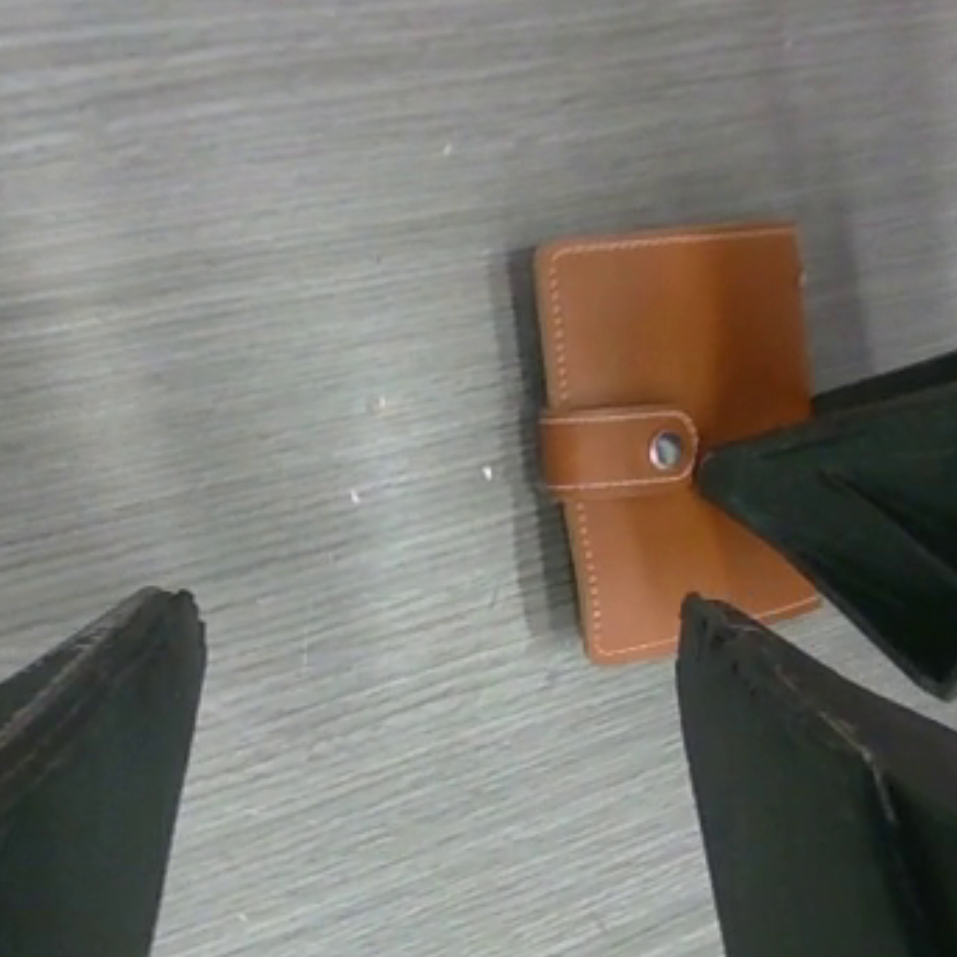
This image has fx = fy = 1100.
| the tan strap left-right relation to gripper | right |
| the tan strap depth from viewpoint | 10in |
